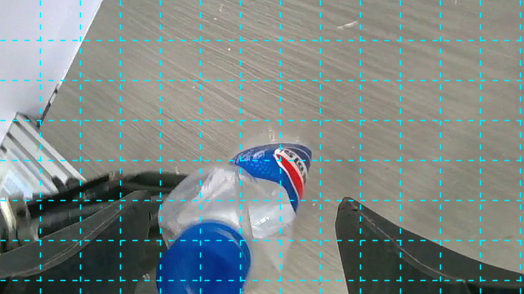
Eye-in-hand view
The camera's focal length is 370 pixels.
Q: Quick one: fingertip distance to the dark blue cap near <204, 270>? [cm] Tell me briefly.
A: The dark blue cap near <204, 270> is 3.7 centimetres away.
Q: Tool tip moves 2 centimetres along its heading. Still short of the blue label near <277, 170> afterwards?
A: Yes
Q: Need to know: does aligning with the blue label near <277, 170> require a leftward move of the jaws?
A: No
